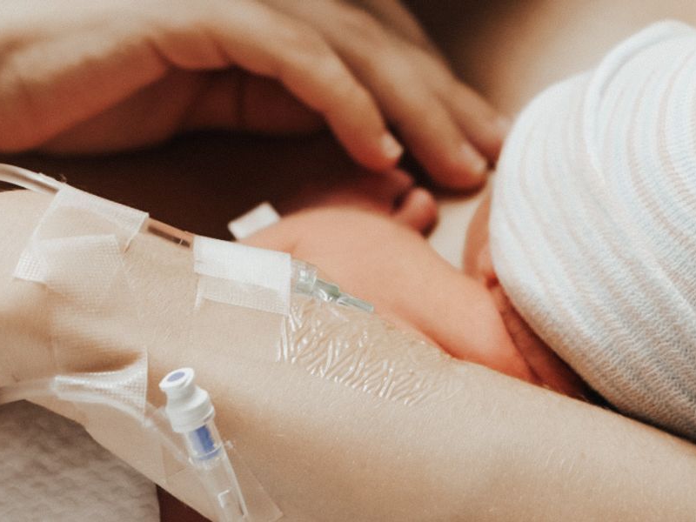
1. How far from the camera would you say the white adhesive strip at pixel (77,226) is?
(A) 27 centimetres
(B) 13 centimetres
A
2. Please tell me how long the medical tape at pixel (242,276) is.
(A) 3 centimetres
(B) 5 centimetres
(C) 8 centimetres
A
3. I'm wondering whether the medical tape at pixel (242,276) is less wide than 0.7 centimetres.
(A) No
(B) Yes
A
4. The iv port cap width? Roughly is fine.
1 centimetre
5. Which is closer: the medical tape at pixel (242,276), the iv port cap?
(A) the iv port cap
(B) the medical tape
A
